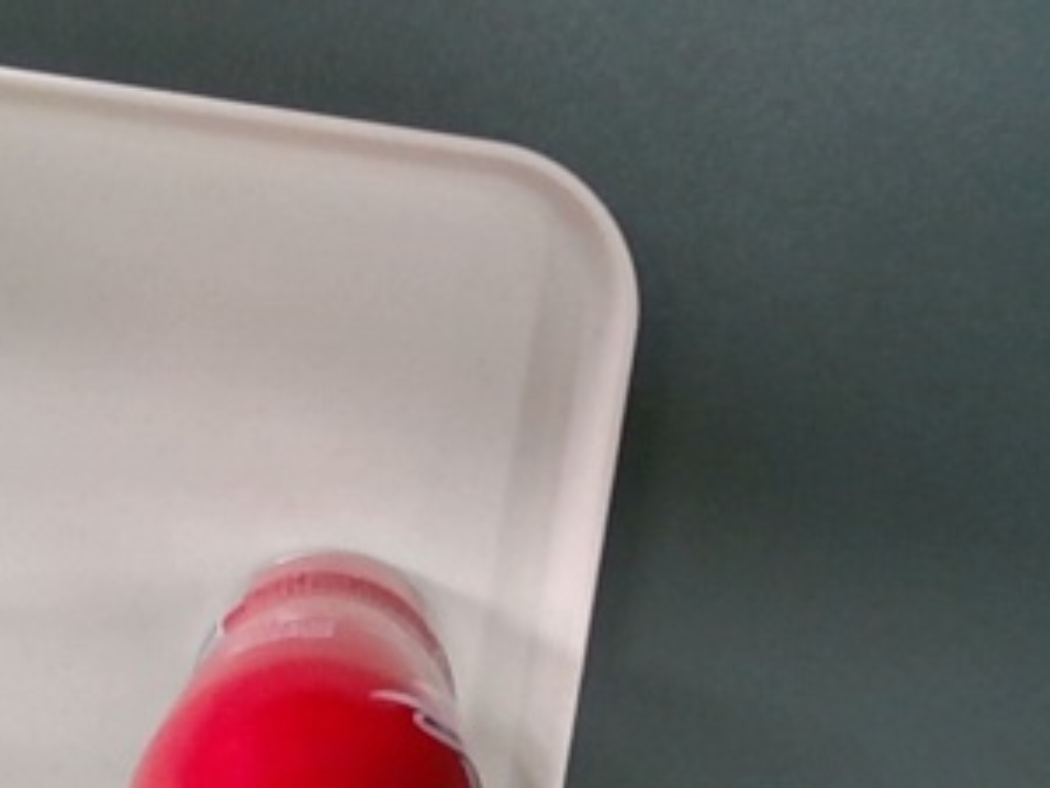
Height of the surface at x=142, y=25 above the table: 0.000 m
